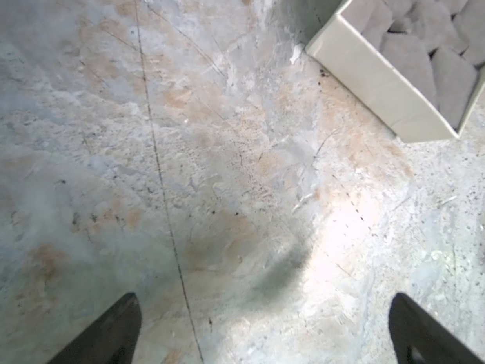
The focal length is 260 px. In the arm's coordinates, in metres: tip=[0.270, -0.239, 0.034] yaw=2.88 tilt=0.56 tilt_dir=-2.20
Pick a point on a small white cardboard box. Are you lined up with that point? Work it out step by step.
Small white cardboard box: at (338, 46)
Going straight down, the gripper lands at: (251, 272)
Error right in the image ≈ 0.034 m
Error up in the image ≈ 0.093 m
Image right, in the arm's axes = (cos(yaw), sin(yaw)) = (cos(2.88), sin(2.88)) = (-0.966, 0.259)
Image up, in the arm's axes = (-sin(yaw), cos(yaw)) = (-0.259, -0.966)
Move = error right × image right + error up × image up = 0.034 × (-0.966, 0.259) + 0.093 × (-0.259, -0.966) = (-0.057, -0.081) m
Goal = tip + move = (0.270, -0.239) + (-0.057, -0.081) = (0.213, -0.320) m
Length of the move = √((-0.057)² + (-0.081)²) = 0.099 m
Lined up (within 0.02 m)? 0.099 ≥ 0.02, so no
